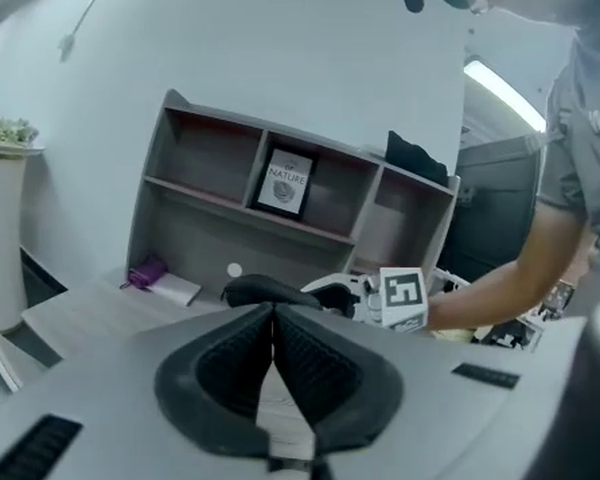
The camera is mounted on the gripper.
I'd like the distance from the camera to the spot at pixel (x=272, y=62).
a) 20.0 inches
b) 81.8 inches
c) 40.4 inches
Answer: a
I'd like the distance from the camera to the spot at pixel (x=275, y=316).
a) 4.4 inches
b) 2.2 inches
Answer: a
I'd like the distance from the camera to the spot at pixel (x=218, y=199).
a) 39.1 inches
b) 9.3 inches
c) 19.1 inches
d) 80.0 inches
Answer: c
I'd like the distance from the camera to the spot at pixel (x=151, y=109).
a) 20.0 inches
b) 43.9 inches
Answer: a
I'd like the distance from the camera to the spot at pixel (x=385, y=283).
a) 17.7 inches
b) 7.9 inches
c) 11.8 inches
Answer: c
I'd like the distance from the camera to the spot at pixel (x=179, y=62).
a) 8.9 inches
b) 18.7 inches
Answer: b
